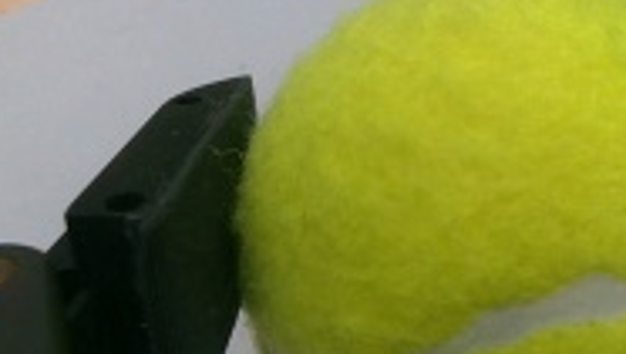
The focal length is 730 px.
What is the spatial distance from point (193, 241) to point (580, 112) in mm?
46

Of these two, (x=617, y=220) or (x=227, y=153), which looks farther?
(x=227, y=153)

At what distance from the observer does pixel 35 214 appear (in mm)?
278

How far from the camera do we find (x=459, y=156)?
75 millimetres

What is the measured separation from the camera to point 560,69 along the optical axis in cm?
7.6

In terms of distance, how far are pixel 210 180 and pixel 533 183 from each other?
4.1cm

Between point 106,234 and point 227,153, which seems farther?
point 227,153

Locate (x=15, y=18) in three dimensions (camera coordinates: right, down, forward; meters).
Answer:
(-0.122, -0.066, 0.336)

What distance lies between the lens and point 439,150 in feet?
0.250

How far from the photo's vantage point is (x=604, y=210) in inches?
2.79

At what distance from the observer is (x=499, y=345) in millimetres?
73

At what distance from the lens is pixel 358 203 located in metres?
0.080

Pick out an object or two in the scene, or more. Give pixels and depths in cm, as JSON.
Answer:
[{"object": "white table", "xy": [79, 109], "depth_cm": 30.4}, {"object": "tennis ball", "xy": [503, 237], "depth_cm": 7.2}]

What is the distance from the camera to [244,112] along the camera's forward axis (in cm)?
10.8

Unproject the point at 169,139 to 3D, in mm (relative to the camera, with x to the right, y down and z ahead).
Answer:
(-17, -5, 96)

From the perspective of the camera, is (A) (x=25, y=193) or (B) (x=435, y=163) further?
(A) (x=25, y=193)

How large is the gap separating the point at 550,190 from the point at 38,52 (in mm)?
290
